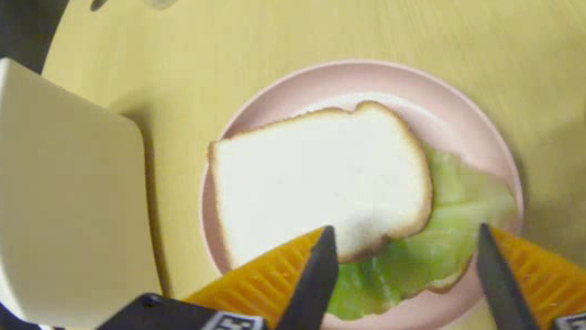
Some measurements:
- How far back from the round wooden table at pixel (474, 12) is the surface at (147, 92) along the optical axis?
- 5.2 inches
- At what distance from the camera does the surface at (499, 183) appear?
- 6.9 inches
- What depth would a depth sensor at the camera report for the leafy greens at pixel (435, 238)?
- 7.3 inches
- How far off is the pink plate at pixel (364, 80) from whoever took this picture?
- 9.2 inches
